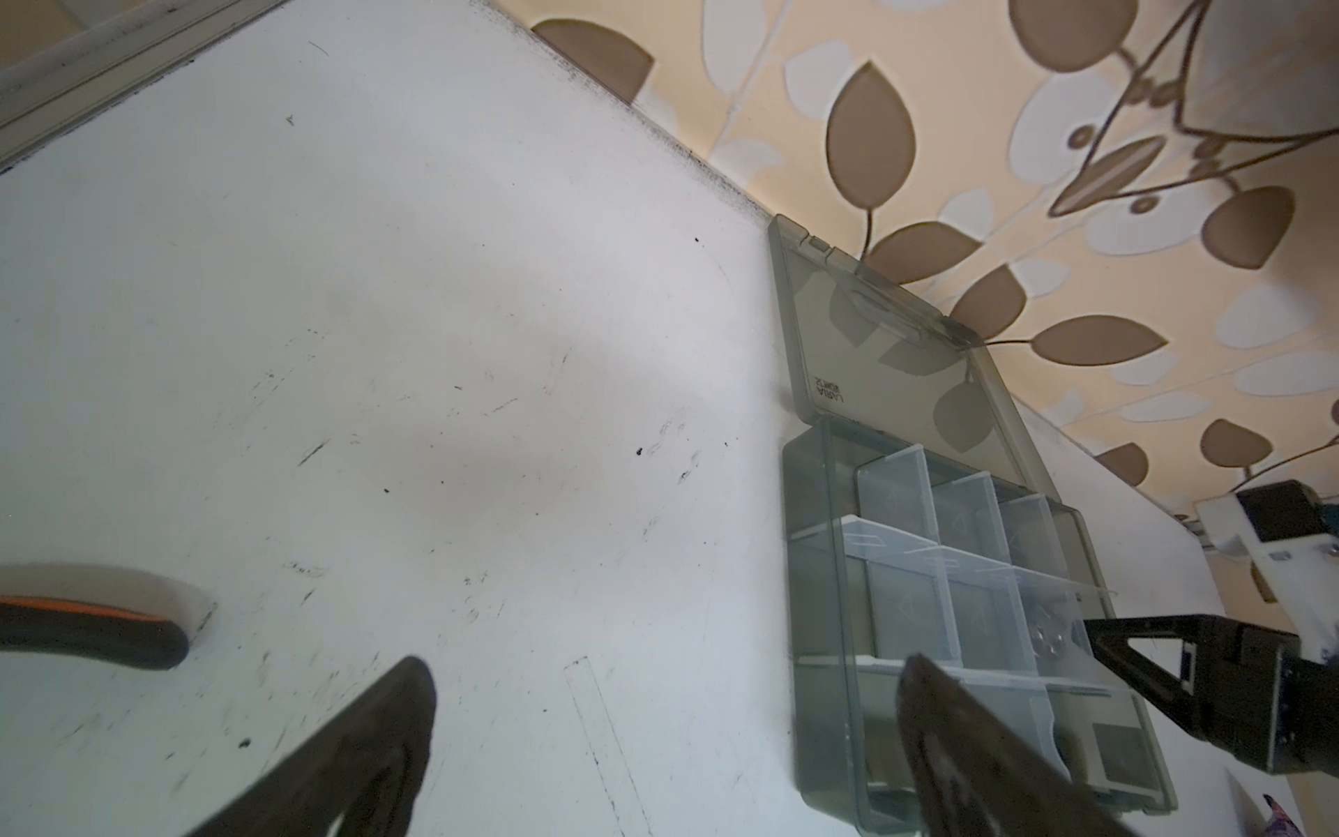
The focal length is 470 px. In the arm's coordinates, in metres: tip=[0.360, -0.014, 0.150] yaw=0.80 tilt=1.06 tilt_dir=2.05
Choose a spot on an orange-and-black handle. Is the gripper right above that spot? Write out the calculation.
Orange-and-black handle: at (137, 646)
Where the gripper would land: (508, 690)
Offset right in the image ≈ -0.119 m
Offset up in the image ≈ 0.010 m
Image right, in the arm's axes = (cos(yaw), sin(yaw)) = (cos(0.80), sin(0.80)) = (0.697, 0.717)
Image up, in the arm's axes = (-sin(yaw), cos(yaw)) = (-0.717, 0.697)
Move = offset right · image right + offset up · image up = -0.119 · (0.697, 0.717) + 0.010 · (-0.717, 0.697) = (-0.090, -0.078) m
Goal = tip + move = (0.360, -0.014) + (-0.090, -0.078) = (0.270, -0.092) m
Length of the move = √((-0.090)² + (-0.078)²) = 0.119 m
Lined up (within 0.02 m)? 0.119 ≥ 0.02, so no
